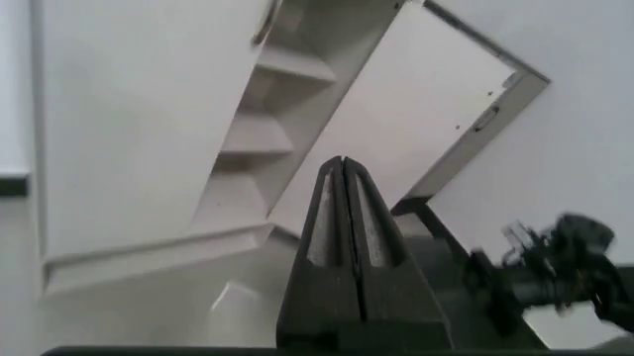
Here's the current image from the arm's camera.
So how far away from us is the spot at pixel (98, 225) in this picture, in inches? Roughly 15.2in from the viewpoint.
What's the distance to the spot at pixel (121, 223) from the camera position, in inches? It's about 16.0in away.
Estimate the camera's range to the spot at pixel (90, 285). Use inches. Estimated at 17.4in.
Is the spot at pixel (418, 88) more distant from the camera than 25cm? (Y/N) Y.
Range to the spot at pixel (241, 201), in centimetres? Close to 66.6cm.
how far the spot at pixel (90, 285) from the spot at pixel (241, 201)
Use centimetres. approx 29.3cm
